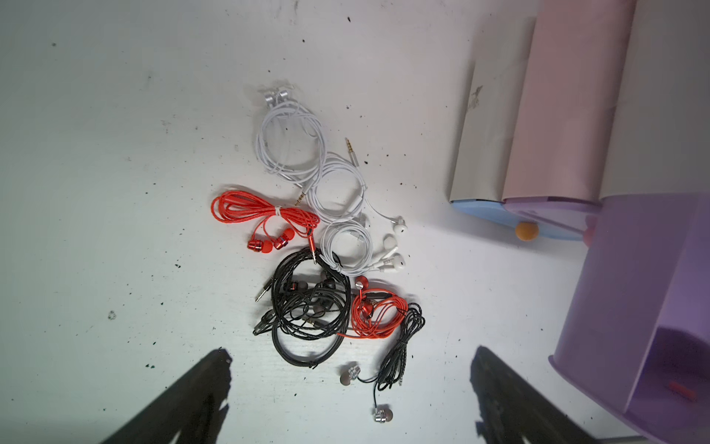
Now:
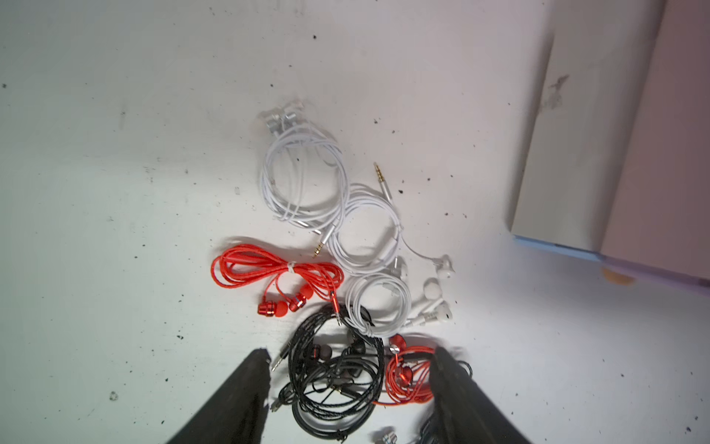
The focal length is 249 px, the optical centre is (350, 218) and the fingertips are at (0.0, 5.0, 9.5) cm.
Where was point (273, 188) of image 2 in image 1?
[266, 148]
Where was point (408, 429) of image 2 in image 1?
[370, 365]
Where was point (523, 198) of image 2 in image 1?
[456, 173]
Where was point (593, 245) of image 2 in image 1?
[498, 195]
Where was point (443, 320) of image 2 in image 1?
[399, 267]
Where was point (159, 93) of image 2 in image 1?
[179, 65]
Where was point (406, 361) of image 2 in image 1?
[369, 298]
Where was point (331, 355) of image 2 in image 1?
[307, 287]
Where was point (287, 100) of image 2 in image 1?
[280, 83]
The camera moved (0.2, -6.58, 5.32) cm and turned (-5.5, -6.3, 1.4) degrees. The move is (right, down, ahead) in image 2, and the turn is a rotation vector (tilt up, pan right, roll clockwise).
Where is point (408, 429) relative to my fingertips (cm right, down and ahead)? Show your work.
Same point in image 1: (370, 365)
Lens distortion: small
Without the rotation = (370, 365) rotated by (5.5, 6.3, -1.4) degrees = (399, 336)
Parallax in y = 336 - 429 = -93 px
Pixels from centre = 336 - 218 = 118 px
Depth = (focal length * move down - pixels from centre * move ahead) / parallax = (249 * (-6.58) - 118 * 5.32) / (-93) = (-1638.42 - 627.76) / (-93) = -2266.18 / (-93) = 24.4 cm
Right of the camera ~ 5.7 cm
Down from the camera ~ 19.4 cm
From the fingertips = (right, down, depth) - fingertips = (5.7, 19.4, 24.4) - (0.0, 5.0, 9.5) = (5.7, 14.4, 14.9) cm
If I closed now, would that point be between the fingertips? no
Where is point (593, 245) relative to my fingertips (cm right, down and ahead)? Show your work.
Same point in image 1: (498, 195)
Lens distortion: small
Without the rotation = (498, 195) rotated by (5.5, 6.3, -1.4) degrees = (540, 163)
Parallax in y = 163 - 245 = -82 px
Pixels from centre = 163 - 218 = -55 px
Depth = (focal length * move down - pixels from centre * move ahead) / parallax = (249 * (-6.58) - (-55) * 5.32) / (-82) = (-1638.42 - (-292.6)) / (-82) = -1345.82 / (-82) = 16.4 cm
Right of the camera = (x - centre x) * depth / focal length = (593 - 350) * 16.4 / 249 = 16.0 cm
Down from the camera = (y - centre y) * depth / focal length = (245 - 218) * 16.4 / 249 = 1.8 cm
From the fingertips = (right, down, depth) - fingertips = (16.0, 1.8, 16.4) - (0.0, 5.0, 9.5) = (16.0, -3.2, 6.9) cm
If I closed now, would that point be between the fingertips? no
